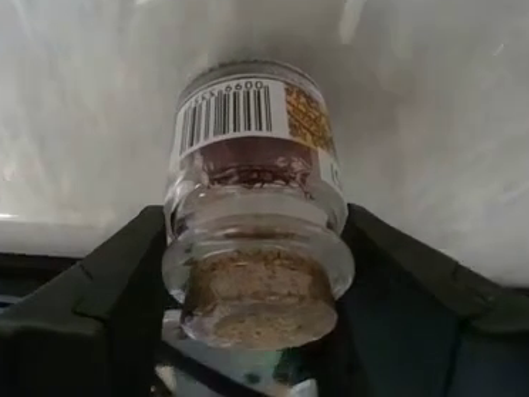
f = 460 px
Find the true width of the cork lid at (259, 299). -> 2.7 centimetres
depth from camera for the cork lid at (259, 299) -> 8.1 centimetres
